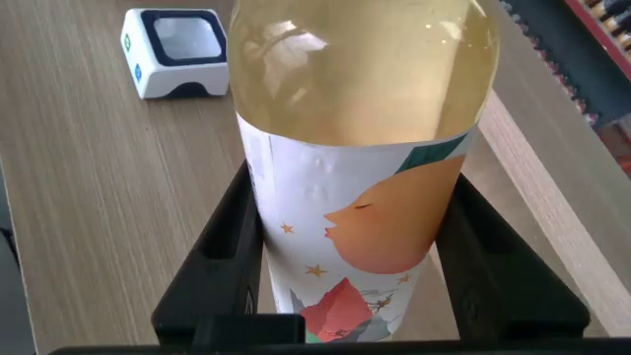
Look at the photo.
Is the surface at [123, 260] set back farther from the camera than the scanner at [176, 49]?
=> No
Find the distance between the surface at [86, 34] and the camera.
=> About 15.4 in from the camera.
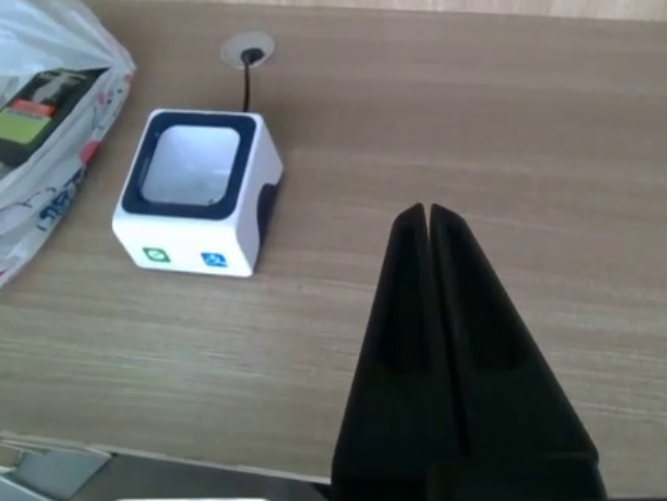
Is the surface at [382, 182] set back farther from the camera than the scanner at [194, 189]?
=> Yes
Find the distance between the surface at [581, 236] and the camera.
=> About 15.2 in from the camera.
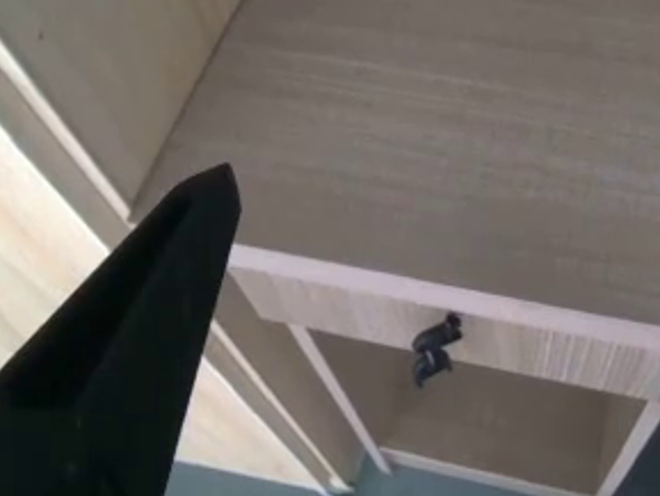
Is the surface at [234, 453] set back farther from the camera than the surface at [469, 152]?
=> Yes
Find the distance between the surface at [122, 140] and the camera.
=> About 15.5 in from the camera.
